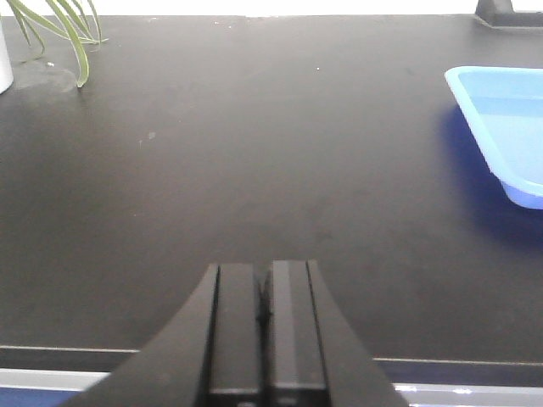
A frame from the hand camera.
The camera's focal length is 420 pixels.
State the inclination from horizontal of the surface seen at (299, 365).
About 21 deg
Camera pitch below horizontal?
About 39 deg
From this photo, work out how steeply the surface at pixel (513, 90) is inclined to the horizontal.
About 78 deg
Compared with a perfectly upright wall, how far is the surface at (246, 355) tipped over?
About 73 deg
